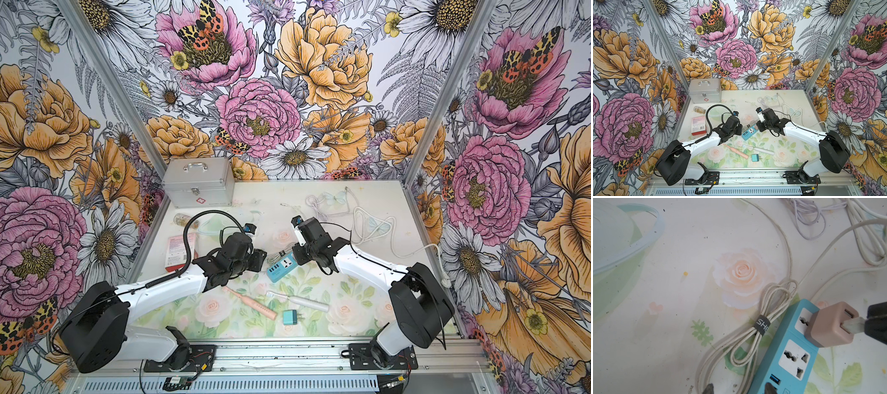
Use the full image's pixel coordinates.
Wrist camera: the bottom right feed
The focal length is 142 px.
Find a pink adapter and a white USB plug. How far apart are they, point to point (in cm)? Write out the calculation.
Pink adapter: pixel (832, 326), depth ≈ 14.8 cm
White USB plug: pixel (854, 323), depth ≈ 13.7 cm
Offset in the image plane ≈ 1.5 cm
Depth offset = 14.8 − 13.7 = 1.1 cm
Distance = √(offset in the image plane² + depth offset²) = √(1.5² + 1.1²) = 1.9 cm
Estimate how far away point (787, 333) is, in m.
0.182
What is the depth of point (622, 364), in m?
0.157
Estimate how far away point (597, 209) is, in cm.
20.3
